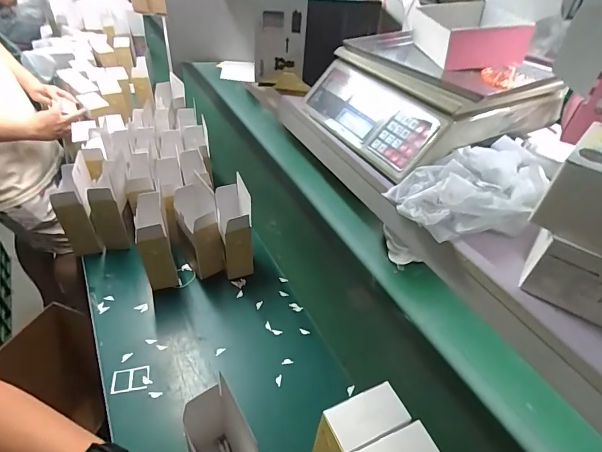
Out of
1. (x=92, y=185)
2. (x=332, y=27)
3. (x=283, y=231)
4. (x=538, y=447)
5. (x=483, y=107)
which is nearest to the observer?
(x=483, y=107)

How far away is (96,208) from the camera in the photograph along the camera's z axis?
87.9 cm

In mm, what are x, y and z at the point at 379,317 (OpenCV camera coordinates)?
(187, 217, 910)

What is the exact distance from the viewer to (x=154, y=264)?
2.726 feet

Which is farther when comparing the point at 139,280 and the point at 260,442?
the point at 139,280

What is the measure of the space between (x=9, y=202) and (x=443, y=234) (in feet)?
3.97

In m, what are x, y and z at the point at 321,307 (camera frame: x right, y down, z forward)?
(0.048, 0.193, 0.907)

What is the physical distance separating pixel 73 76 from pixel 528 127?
147.4cm

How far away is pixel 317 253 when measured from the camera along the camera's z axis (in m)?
1.03

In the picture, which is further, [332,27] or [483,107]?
[332,27]

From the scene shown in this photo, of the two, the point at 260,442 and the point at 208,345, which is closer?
the point at 260,442

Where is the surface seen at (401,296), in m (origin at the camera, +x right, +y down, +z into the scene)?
(0.269, 0.188, 1.021)

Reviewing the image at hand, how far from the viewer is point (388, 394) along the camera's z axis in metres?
0.59

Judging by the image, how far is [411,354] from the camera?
2.834 ft

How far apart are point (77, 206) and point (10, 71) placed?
595 mm

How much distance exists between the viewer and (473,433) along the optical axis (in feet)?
2.58

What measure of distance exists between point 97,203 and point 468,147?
778 millimetres

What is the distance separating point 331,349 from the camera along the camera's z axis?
2.725 ft

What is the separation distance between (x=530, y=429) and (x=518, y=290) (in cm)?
58.7

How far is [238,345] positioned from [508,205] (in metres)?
0.59

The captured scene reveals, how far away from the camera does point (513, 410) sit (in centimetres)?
81.7

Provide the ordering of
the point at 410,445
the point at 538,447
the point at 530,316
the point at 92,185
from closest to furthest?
the point at 530,316, the point at 410,445, the point at 538,447, the point at 92,185

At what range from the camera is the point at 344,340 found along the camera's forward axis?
0.86m
